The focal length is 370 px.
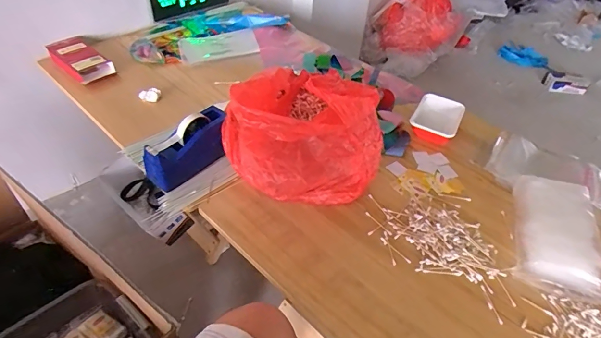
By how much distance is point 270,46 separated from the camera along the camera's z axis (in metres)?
1.27

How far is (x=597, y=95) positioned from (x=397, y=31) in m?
1.10

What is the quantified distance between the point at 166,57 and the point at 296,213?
71.9 centimetres

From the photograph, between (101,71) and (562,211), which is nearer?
(562,211)

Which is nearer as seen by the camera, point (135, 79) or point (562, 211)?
point (562, 211)

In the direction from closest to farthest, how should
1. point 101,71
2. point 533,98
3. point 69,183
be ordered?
point 101,71 → point 69,183 → point 533,98

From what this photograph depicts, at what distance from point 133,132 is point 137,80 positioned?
15.6 centimetres

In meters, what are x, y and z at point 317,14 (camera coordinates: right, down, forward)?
(0.080, -0.749, 1.791)

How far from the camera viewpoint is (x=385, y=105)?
3.325 ft

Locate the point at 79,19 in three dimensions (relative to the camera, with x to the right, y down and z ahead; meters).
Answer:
(-0.821, -0.556, 1.378)

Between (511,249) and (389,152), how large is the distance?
329mm

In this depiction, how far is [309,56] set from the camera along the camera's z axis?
1250 mm

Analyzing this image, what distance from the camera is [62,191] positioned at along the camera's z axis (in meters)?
1.39

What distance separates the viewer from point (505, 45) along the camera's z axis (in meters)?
2.34

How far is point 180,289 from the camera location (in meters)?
1.19

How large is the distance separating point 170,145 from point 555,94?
2072 millimetres

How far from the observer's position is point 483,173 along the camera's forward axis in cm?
88.0

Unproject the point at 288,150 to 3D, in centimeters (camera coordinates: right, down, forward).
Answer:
(-2.3, -3.4, 70.4)

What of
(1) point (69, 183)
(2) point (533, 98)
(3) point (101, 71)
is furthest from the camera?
(2) point (533, 98)

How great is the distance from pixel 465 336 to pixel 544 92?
1856 mm

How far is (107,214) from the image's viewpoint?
131.3 centimetres

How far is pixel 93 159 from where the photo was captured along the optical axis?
132.5cm

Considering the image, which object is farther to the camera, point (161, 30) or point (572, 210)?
point (161, 30)
